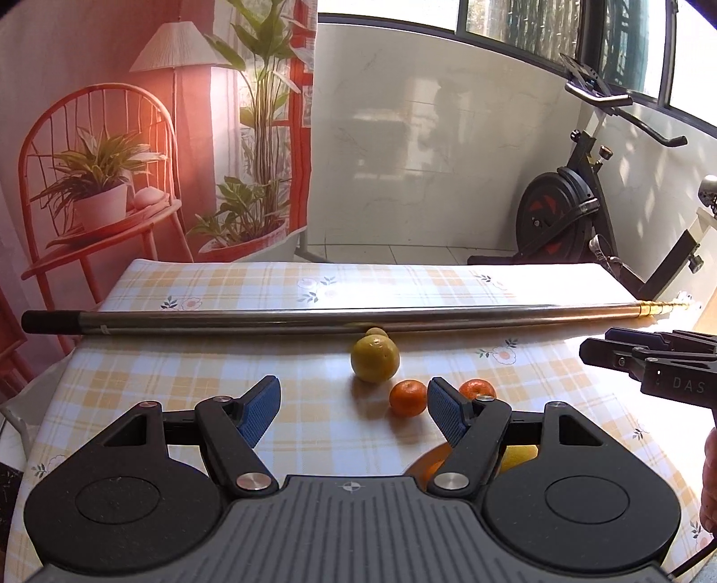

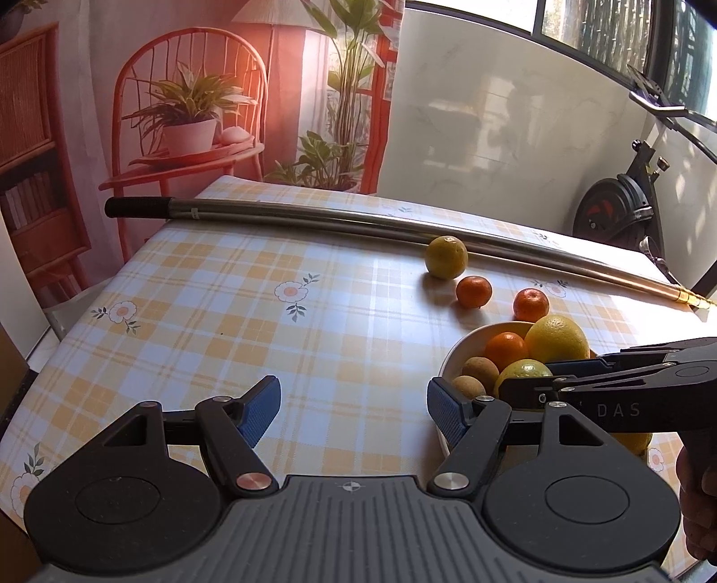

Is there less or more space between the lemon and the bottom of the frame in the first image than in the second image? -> Less
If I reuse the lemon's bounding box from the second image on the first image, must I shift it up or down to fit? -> Down
